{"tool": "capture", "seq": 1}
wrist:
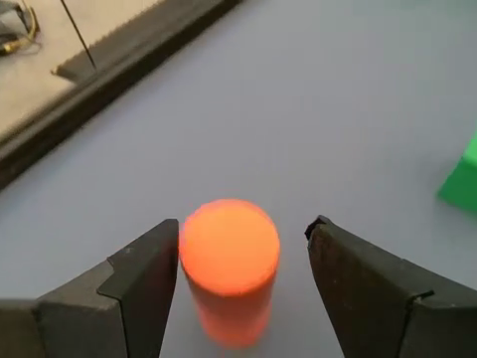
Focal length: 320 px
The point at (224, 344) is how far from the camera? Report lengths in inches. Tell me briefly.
Somewhere near 5.0 inches.
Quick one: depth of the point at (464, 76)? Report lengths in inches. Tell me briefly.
The camera is 9.7 inches from the point at (464, 76).
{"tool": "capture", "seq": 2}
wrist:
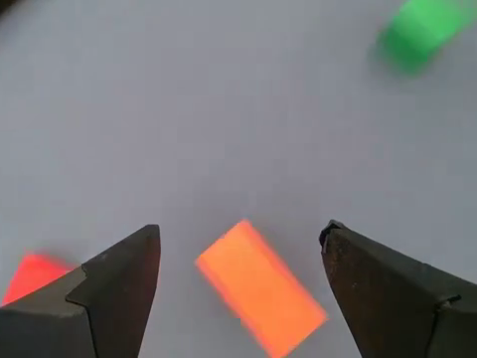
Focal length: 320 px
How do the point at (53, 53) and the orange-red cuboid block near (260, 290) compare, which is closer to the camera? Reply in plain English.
The orange-red cuboid block near (260, 290), by the look of it.
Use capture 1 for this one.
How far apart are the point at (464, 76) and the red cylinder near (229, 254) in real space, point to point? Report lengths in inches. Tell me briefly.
They're about 9.6 inches apart.
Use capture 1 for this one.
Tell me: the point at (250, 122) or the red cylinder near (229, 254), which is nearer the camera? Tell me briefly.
It looks like the red cylinder near (229, 254) is nearer.
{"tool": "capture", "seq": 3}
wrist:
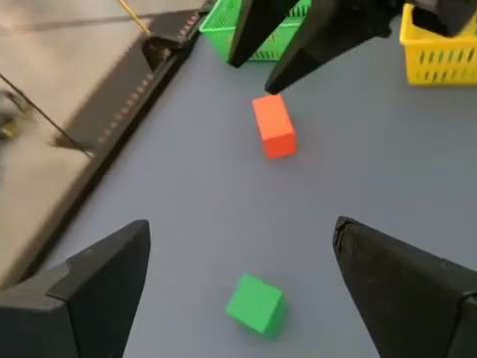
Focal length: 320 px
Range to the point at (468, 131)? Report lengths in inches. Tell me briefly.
11.3 inches, roughly.
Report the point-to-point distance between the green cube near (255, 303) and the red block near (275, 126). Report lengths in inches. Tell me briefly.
~6.5 inches
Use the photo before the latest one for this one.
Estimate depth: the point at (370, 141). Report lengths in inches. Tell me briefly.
That's 7.9 inches.
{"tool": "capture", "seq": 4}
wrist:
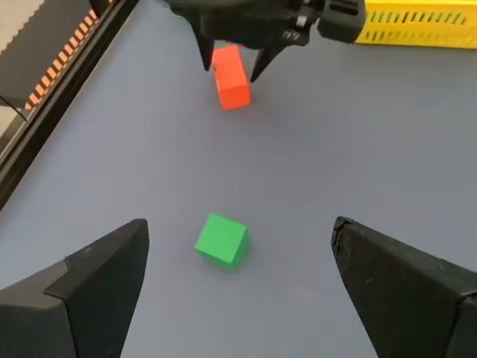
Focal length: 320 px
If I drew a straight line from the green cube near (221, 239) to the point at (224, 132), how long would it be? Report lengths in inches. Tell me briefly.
It's about 4.9 inches.
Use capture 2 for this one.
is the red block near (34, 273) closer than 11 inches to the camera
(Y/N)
Y
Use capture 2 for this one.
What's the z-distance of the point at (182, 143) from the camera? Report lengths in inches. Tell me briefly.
That's 7.8 inches.
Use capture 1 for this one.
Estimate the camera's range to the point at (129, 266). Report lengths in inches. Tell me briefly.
I'd estimate 2.8 inches.
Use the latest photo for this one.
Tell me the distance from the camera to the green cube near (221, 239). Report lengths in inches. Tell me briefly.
Depth: 9.2 inches.
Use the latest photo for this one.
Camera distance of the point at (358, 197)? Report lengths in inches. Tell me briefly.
Roughly 10.7 inches from the viewpoint.
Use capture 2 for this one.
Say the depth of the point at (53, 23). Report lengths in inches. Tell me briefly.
About 8.5 inches from the camera.
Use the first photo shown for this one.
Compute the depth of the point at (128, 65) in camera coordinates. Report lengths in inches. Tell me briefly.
Its depth is about 9.6 inches.
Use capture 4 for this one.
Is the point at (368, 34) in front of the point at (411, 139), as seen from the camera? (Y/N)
N
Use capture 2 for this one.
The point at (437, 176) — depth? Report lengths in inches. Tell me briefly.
Maybe 7.8 inches.
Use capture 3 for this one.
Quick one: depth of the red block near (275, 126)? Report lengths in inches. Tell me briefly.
Around 12.2 inches.
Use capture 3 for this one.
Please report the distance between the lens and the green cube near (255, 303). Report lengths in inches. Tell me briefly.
Roughly 8.4 inches from the viewpoint.
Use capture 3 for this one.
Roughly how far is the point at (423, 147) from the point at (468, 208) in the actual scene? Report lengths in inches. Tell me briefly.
It's about 2.5 inches.
